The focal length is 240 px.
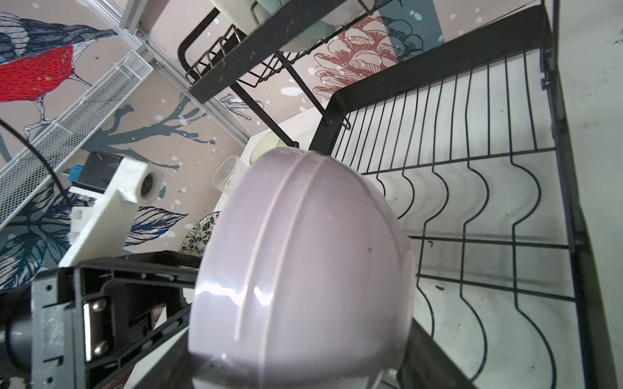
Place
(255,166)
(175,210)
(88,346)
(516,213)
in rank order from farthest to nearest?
1. (175,210)
2. (516,213)
3. (88,346)
4. (255,166)

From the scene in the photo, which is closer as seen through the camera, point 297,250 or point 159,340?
point 297,250

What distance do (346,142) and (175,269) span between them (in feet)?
1.114

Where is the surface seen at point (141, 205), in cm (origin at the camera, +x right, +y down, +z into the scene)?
(-14.4, 0.8, 19.5)

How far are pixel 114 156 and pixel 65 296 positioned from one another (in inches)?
3.81

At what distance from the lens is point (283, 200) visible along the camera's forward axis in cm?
7.7

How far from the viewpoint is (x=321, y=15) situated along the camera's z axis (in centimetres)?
13.2

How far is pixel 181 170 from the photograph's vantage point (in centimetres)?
68.7

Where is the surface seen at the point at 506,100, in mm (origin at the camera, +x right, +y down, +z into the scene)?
(233, -106, 288)

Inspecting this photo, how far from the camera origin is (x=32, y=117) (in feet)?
1.548

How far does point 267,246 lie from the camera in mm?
69

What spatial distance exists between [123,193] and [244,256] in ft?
0.561

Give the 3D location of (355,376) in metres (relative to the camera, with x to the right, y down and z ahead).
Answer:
(0.013, 0.051, 0.073)

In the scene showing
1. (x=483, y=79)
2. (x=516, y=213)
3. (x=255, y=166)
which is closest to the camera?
(x=255, y=166)

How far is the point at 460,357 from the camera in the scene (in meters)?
0.201

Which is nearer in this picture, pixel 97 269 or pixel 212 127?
pixel 97 269

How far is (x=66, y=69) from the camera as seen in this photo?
0.517m

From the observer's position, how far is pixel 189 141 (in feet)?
2.340

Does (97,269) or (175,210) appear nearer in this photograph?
(97,269)

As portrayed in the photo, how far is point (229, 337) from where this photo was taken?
6.5 cm

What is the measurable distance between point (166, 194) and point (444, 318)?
2.262 feet

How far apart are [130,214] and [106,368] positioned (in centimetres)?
10.5
